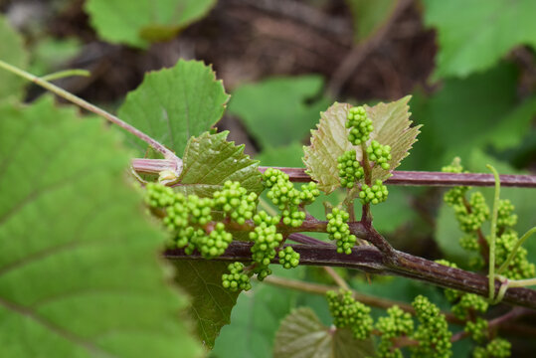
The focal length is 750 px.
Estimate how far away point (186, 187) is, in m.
0.220
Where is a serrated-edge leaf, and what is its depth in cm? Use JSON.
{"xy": [339, 143], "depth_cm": 22.5}
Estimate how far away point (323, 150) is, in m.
0.223
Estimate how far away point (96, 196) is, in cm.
16.4
